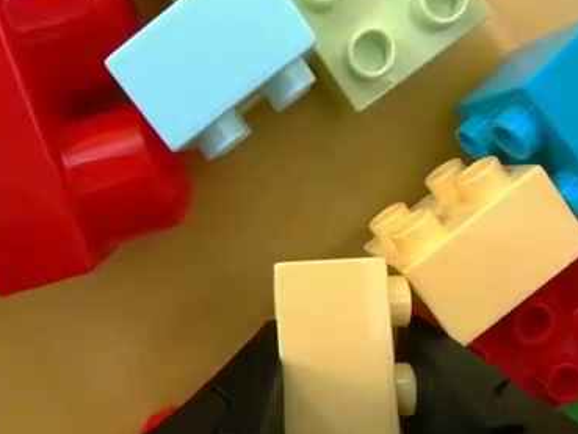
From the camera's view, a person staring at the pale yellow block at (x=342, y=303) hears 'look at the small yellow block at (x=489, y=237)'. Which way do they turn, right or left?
right

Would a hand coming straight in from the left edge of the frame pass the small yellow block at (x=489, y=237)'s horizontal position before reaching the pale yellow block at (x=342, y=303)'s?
no

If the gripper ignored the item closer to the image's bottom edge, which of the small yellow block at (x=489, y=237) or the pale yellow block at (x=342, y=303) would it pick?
the small yellow block

